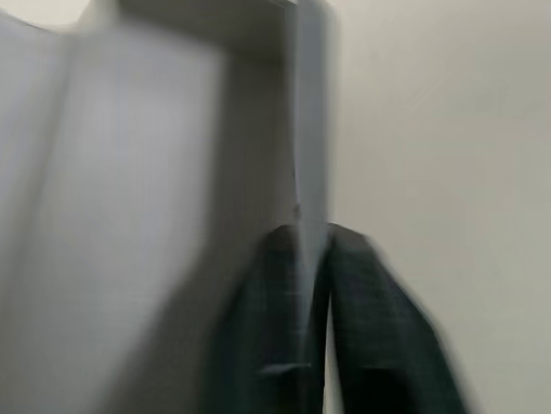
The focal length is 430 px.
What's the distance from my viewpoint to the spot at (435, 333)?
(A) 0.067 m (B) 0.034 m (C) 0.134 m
A
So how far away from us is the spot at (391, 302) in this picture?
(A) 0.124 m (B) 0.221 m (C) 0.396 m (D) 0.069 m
D
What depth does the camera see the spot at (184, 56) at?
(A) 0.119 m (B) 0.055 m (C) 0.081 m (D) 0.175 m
A
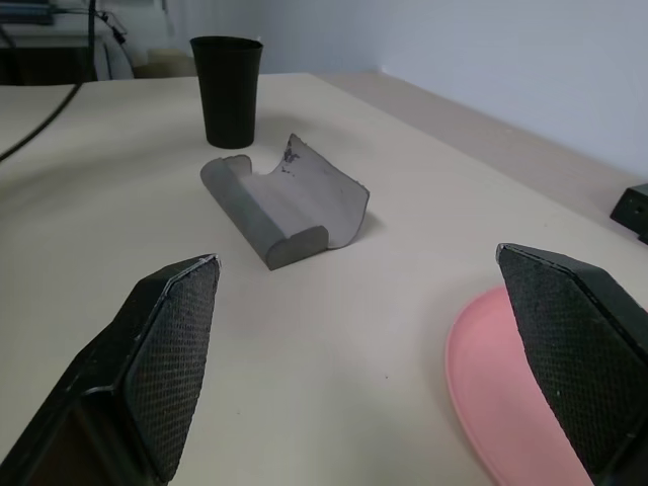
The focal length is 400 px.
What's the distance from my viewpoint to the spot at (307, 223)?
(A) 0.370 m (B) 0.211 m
A
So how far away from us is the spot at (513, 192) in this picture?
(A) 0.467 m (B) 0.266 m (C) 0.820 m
A
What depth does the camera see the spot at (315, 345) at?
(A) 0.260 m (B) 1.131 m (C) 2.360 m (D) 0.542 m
A
